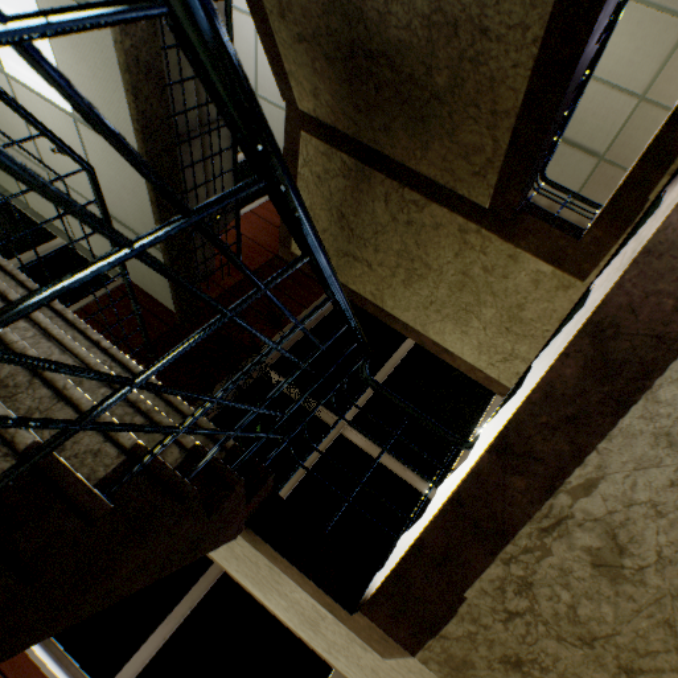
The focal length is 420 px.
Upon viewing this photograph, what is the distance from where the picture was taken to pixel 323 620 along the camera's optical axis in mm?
2171

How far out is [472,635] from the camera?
1.39 metres

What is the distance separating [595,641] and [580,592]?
0.54 feet

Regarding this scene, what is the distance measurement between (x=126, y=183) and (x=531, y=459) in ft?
14.2

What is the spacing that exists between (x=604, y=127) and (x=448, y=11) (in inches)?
257

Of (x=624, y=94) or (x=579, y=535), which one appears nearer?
(x=579, y=535)

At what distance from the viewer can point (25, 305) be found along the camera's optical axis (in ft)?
1.84

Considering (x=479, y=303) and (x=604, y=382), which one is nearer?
(x=604, y=382)

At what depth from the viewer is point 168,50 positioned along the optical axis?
11.9 feet

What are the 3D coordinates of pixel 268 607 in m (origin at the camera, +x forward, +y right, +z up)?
(3.32, -0.57, -2.20)

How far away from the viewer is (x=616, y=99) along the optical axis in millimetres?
7211

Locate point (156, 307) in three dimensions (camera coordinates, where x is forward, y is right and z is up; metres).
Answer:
(5.35, -2.27, 0.37)

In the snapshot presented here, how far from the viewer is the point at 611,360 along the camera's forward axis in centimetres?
112

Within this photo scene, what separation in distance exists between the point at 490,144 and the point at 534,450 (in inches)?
109

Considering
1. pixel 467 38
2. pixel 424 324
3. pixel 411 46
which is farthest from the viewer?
pixel 424 324

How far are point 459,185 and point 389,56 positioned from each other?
4.08ft

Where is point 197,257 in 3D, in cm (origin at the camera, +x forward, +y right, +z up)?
(526, -172, 97)

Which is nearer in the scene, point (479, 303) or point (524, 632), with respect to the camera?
point (524, 632)

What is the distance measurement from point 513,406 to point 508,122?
8.11 ft

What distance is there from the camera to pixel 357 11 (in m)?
3.04

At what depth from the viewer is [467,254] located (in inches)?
175

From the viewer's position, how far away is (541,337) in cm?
447

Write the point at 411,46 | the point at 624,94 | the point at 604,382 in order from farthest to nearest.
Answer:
1. the point at 624,94
2. the point at 411,46
3. the point at 604,382
